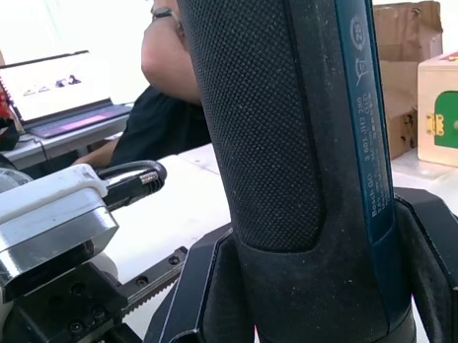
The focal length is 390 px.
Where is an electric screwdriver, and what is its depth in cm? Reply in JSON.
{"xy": [281, 34], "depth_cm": 6.0}
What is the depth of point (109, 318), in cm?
15.7
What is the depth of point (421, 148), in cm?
47.9
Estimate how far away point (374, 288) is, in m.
0.075
